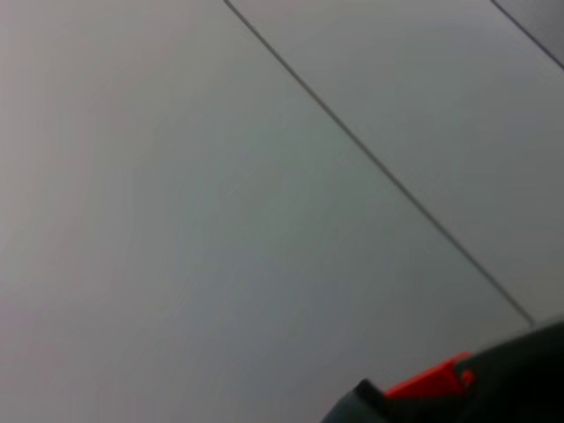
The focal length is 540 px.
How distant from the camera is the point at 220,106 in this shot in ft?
1.485

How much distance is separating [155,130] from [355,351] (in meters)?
0.226

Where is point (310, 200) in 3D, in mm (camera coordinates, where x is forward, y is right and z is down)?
(437, 28, -11)

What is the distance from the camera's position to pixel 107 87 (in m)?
0.426

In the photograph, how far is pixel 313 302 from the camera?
396 mm

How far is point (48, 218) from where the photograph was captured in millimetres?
367

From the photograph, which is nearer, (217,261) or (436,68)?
(217,261)

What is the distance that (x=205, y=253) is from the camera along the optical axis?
1.276 feet

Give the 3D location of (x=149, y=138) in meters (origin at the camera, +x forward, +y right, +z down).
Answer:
(0.417, -0.098, -0.059)

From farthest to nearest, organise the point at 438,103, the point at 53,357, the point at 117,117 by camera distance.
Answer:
the point at 438,103 > the point at 117,117 > the point at 53,357

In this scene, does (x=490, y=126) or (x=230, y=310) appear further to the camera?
(x=490, y=126)

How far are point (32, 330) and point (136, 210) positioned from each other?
0.105 metres

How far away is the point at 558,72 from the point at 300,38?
323 millimetres

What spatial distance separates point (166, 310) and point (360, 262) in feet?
0.511

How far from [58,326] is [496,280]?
34.2 centimetres

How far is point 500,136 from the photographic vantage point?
543 mm

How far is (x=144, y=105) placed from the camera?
429 millimetres

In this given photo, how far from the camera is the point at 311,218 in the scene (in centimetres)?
42.9

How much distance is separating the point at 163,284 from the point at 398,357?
0.586 feet

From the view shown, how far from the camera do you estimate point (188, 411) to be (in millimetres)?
340

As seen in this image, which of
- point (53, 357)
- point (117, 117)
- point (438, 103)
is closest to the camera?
point (53, 357)

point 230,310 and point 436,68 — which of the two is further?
point 436,68

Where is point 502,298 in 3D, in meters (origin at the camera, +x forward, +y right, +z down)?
(0.449, 0.188, 0.070)
